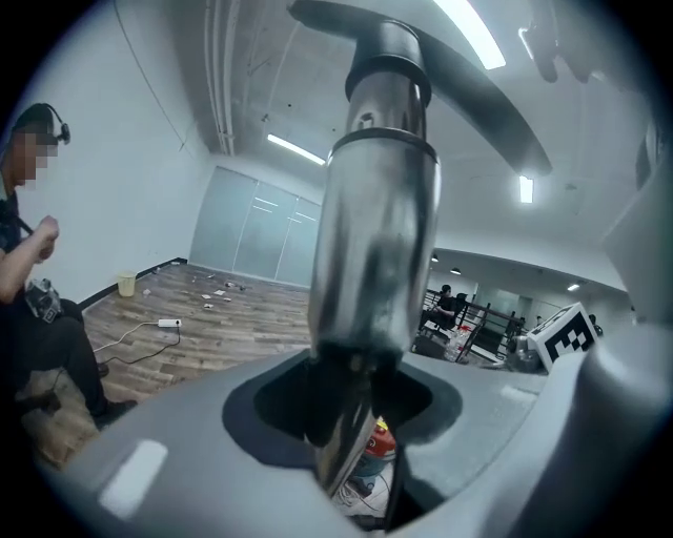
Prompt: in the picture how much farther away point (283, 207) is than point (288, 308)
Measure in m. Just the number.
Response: 1.13

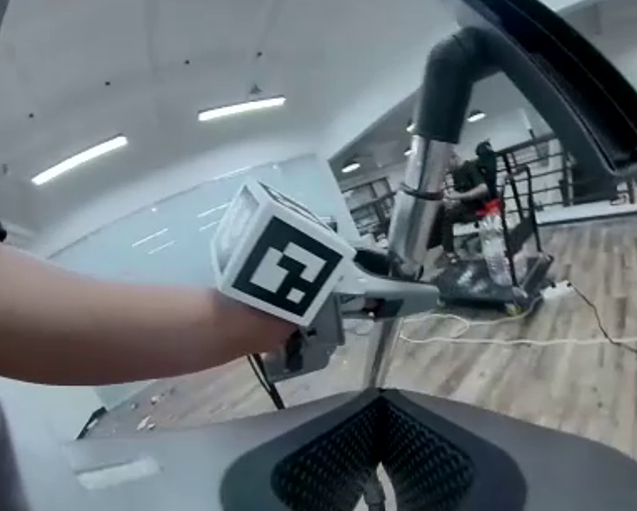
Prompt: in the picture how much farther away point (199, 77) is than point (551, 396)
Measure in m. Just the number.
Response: 2.66

